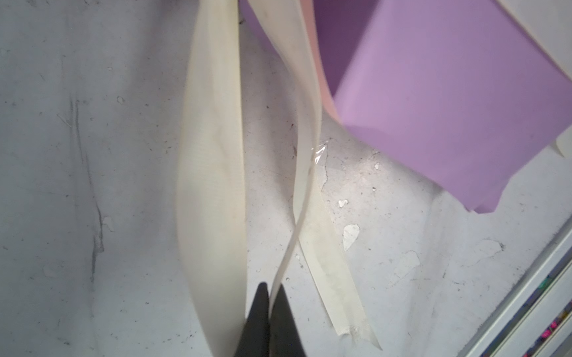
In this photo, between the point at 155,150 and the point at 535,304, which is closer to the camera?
the point at 155,150

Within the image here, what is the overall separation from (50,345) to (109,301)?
5.8 centimetres

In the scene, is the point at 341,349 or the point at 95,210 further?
the point at 341,349

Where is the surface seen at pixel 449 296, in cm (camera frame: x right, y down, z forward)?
(11.9, 8.1, 17.6)

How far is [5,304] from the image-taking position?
15.0cm

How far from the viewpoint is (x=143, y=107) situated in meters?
0.132

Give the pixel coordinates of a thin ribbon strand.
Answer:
(303,180)

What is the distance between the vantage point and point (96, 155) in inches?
5.33

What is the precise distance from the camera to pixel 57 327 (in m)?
0.156

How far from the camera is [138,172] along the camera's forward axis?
140 mm

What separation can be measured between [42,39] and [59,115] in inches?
1.61

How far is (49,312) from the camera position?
0.503 ft

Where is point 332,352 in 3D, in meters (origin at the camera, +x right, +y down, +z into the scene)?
(0.034, 0.123, 0.177)

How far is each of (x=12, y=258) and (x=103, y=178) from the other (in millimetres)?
86

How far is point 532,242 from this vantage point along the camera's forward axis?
0.173 meters

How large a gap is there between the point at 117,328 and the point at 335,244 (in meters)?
0.167

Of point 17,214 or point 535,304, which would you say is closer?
point 17,214

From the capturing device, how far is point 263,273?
16.0cm
